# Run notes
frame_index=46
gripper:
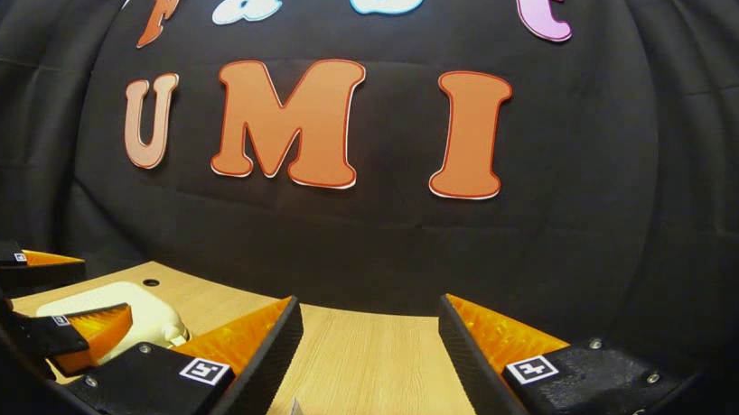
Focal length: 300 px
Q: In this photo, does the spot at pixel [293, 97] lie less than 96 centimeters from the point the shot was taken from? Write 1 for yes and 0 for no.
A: 1
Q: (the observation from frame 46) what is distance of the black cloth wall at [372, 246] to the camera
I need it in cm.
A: 64.8 centimeters
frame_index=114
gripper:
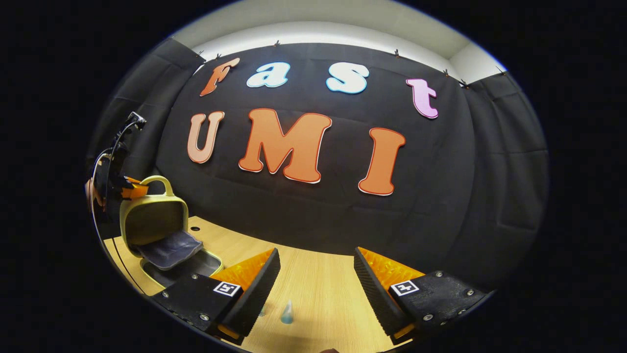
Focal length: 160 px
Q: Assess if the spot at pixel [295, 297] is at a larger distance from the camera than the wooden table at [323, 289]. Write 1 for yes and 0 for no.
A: 0
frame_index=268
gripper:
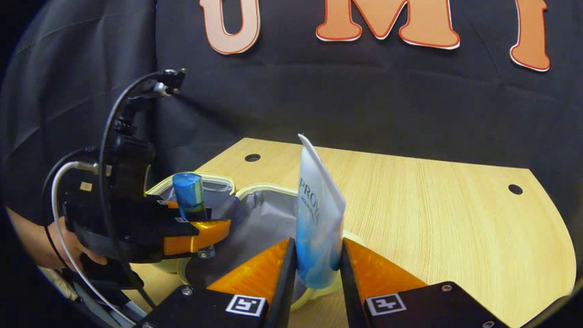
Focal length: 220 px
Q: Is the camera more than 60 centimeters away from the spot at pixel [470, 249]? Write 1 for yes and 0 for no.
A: 0
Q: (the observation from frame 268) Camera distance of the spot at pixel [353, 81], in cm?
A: 51.1 centimeters
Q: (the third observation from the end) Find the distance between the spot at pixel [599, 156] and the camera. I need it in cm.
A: 54.5 centimeters
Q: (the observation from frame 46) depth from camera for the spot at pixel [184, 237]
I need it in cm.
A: 69.5 centimeters
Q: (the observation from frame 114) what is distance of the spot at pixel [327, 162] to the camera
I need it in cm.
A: 60.6 centimeters
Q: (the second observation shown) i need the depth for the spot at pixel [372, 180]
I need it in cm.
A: 60.5 centimeters
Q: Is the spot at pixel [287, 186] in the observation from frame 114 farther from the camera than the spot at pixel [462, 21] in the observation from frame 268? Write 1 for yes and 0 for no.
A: 1
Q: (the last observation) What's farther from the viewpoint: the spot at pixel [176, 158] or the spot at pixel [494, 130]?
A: the spot at pixel [176, 158]
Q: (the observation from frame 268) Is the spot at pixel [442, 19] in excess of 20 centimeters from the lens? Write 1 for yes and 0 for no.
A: 1
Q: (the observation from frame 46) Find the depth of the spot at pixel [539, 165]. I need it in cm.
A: 56.9 centimeters
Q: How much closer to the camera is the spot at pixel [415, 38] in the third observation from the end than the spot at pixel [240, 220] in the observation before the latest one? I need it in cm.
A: 13.8 centimeters
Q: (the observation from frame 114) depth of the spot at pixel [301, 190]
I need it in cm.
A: 62.6 centimeters
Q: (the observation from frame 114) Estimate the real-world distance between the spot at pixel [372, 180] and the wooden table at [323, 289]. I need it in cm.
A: 50.8 centimeters
